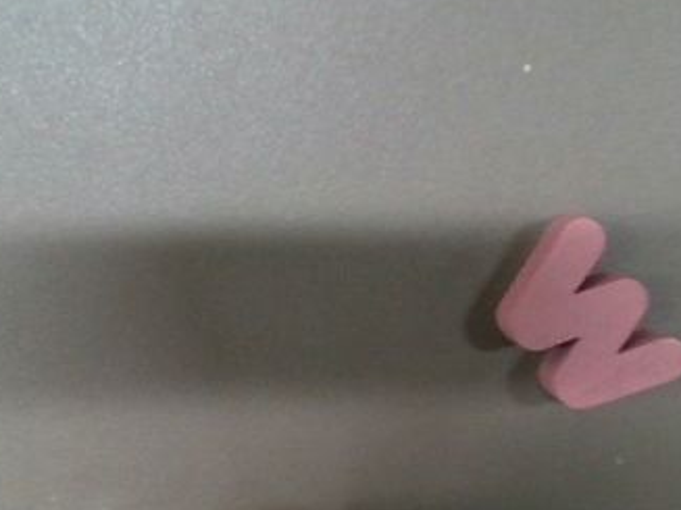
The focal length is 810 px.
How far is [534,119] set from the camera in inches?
5.90

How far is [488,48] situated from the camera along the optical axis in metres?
0.15

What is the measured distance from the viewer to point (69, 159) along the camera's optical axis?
0.14m

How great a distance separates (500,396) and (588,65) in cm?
6.3

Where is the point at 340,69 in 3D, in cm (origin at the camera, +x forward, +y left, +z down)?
(14.4, 0.0, -3.3)

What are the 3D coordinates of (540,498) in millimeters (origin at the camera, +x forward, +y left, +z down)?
(161, -39, 48)

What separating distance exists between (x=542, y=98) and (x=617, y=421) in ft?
0.21

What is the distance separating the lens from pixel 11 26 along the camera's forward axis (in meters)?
0.14

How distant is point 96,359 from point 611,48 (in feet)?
0.36

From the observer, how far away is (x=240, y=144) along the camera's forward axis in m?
0.14

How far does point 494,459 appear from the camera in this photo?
158 millimetres

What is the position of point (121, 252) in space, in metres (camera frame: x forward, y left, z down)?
(0.142, 0.039, 0.000)

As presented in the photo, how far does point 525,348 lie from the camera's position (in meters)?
0.15

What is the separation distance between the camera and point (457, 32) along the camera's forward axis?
146 millimetres

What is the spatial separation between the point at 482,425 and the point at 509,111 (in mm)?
59

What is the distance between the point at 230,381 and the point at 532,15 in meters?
0.09

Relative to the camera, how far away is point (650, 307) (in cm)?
15.8

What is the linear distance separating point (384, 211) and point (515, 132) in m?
0.03
